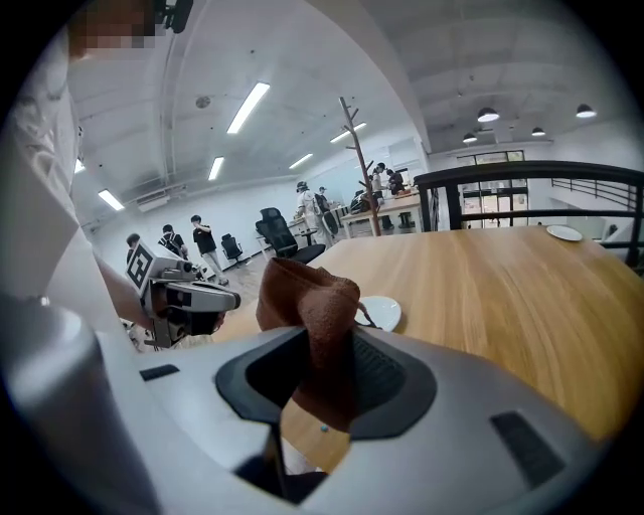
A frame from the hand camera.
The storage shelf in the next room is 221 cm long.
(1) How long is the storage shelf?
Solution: The storage shelf is 221 cm long.
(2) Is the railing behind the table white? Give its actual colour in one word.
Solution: Black
(3) Need the closer of the spot at pixel 375,348 and the spot at pixel 423,218 to the camera.
Solution: spot at pixel 375,348
(4) Are the camera and the spot at pixel 332,247 separated by more than 50 cm? Reply YES or NO.
Solution: YES
(5) What's the depth of the bunched rust-brown terry cloth at 307,300 in this frame (centimetres)? Leave out the unit.
Solution: 11
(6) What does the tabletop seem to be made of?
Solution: Light wood
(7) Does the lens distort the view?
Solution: Yes, it's a wide fisheye view with curved lines and dark corners.
